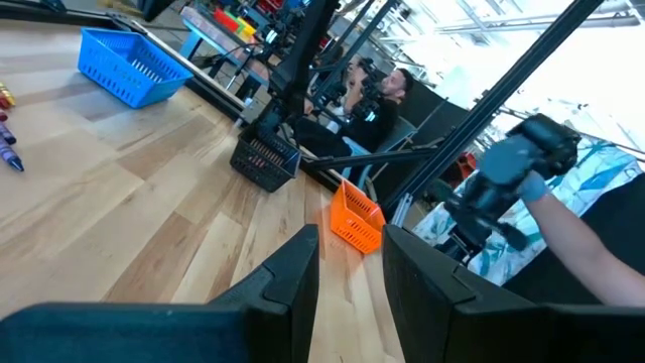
Prompt: Sweeping sideways from the photo's centre, which direction gets you to the edge without ever passing the purple crayon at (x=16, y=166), right or left?
Response: right

Prompt: Which side should I shove the purple crayon from, right or left, so it slides out of the frame across the closer side edge?
Response: right

